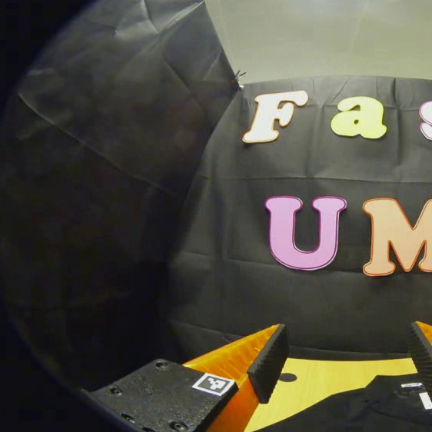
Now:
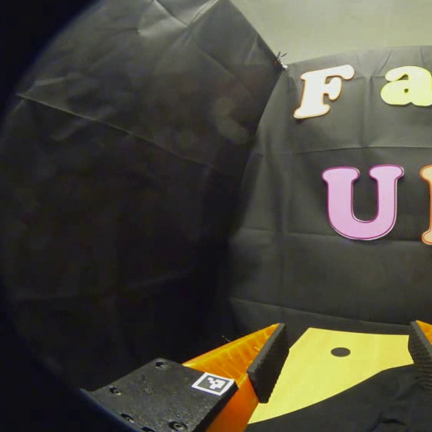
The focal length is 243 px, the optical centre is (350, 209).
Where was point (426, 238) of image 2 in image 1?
[366, 270]
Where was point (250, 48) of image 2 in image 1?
[212, 63]
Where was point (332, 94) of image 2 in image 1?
[283, 120]
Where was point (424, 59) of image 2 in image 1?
[379, 90]
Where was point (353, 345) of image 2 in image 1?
[299, 371]
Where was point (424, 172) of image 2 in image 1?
[367, 205]
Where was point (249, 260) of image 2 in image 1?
[189, 285]
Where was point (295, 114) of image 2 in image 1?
[244, 138]
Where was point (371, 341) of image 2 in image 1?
[317, 367]
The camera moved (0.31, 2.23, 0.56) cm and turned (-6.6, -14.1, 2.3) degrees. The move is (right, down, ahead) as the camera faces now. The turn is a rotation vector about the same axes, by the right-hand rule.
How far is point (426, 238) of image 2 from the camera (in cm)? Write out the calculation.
Same point in image 1: (366, 270)
Lens distortion: too large to triangulate
Depth ≈ 78.4 cm
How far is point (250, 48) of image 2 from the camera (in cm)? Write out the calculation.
Same point in image 1: (212, 63)
Lens distortion: too large to triangulate
Depth ≈ 73.3 cm
